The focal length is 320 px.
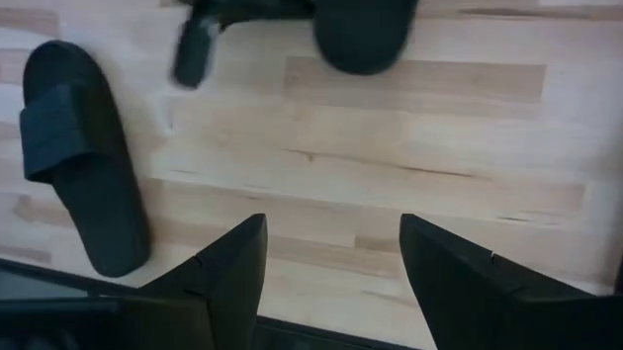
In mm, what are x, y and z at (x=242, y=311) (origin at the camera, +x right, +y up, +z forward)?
(-16, -33, 77)

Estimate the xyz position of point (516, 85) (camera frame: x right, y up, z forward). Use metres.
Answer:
(0.170, 0.074, 0.265)

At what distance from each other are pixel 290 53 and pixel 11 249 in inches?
18.63

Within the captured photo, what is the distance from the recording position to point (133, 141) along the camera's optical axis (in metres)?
0.360

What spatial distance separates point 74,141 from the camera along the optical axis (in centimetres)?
30.4

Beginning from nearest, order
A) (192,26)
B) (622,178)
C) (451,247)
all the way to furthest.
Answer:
(451,247), (192,26), (622,178)

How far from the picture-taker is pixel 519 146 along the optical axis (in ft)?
0.894

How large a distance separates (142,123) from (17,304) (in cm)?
36.1

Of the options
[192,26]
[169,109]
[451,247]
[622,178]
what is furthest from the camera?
[169,109]

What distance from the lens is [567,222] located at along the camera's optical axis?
27.5 centimetres

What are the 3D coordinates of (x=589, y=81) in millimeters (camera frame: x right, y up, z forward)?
(221, 74, 253)

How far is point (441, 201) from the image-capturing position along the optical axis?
0.969 ft

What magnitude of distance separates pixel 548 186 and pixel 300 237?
0.754 feet

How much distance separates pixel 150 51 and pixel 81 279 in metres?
0.310

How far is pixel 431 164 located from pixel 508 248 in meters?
0.103

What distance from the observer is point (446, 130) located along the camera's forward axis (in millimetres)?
284

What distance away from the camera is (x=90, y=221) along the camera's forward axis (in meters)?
0.358

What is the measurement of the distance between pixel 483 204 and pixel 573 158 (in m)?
0.078

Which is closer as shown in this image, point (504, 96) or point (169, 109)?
point (504, 96)

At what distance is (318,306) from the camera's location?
343mm

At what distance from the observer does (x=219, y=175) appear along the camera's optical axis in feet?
1.124

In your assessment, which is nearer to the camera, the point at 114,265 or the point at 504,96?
the point at 504,96

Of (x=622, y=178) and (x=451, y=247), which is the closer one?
(x=451, y=247)
